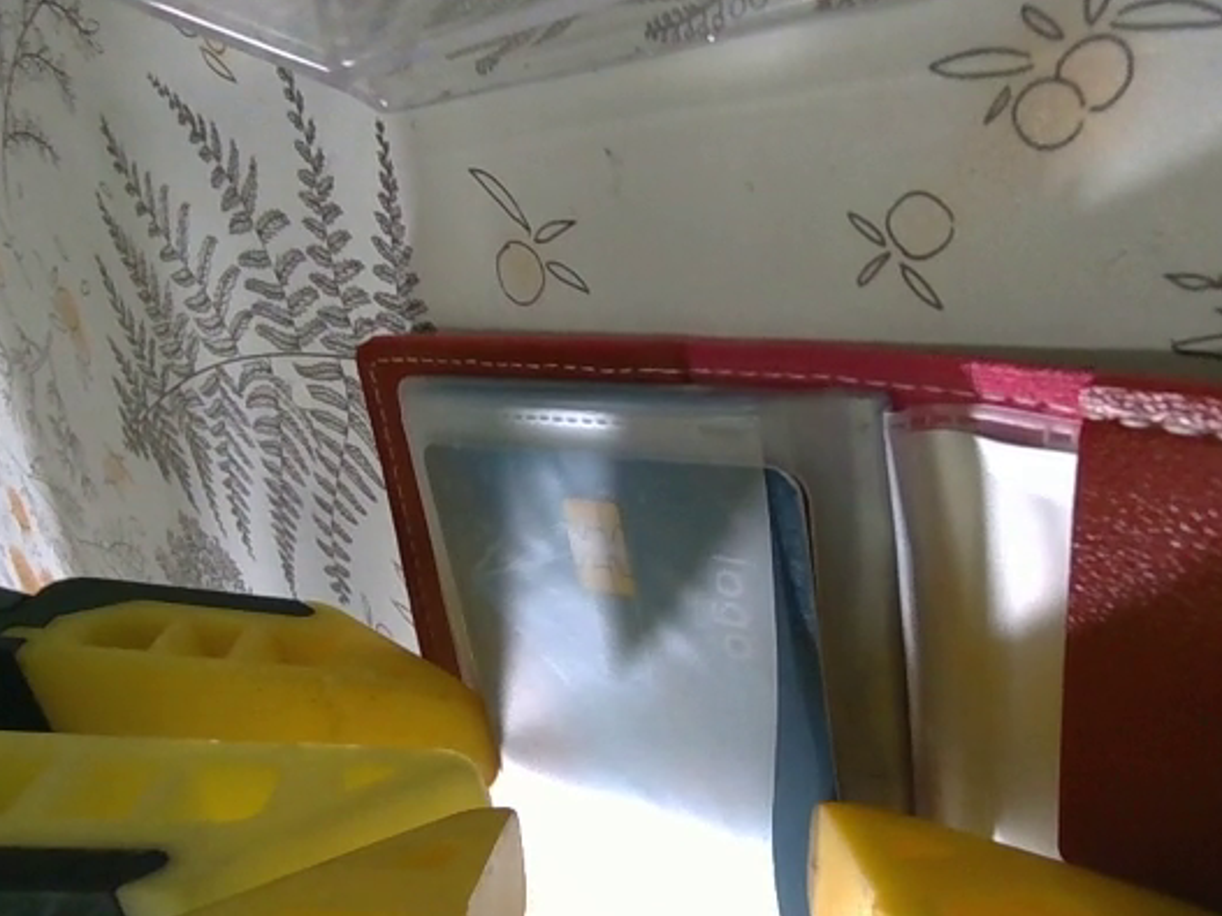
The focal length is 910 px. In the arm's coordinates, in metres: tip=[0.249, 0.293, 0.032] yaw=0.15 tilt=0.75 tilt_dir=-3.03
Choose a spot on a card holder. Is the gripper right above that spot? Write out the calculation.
Card holder: at (1144, 571)
Where the gripper would land: (735, 793)
Error right in the picture: about 0.034 m
Error up in the picture: about 0.038 m
Picture right, in the arm's axes = (cos(yaw), sin(yaw)) = (cos(0.15), sin(0.15)) = (0.989, 0.149)
Picture up, in the arm's axes = (-sin(yaw), cos(yaw)) = (-0.149, 0.989)
Move = error right * picture right + error up * picture up = 0.034 * (0.989, 0.149) + 0.038 * (-0.149, 0.989) = (0.028, 0.043) m
New position = tip + move = (0.249, 0.293) + (0.028, 0.043) = (0.277, 0.336) m
Length of the move = sqrt(0.028^2 + 0.043^2) = 0.051 m
Lined up (within 0.02 m)? 0.051 >= 0.02, so no
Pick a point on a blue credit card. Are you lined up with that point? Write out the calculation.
Blue credit card: at (634, 594)
Where the gripper would land: (735, 793)
Error right in the picture: about -0.013 m
Error up in the picture: about 0.021 m
Picture right, in the arm's axes = (cos(yaw), sin(yaw)) = (cos(0.15), sin(0.15)) = (0.989, 0.149)
Picture up, in the arm's axes = (-sin(yaw), cos(yaw)) = (-0.149, 0.989)
Move = error right * picture right + error up * picture up = -0.013 * (0.989, 0.149) + 0.021 * (-0.149, 0.989) = (-0.016, 0.019) m
New position = tip + move = (0.249, 0.293) + (-0.016, 0.019) = (0.233, 0.312) m
Length of the move = sqrt((-0.016)^2 + 0.019^2) = 0.025 m
Lined up (within 0.02 m)? 0.025 >= 0.02, so no
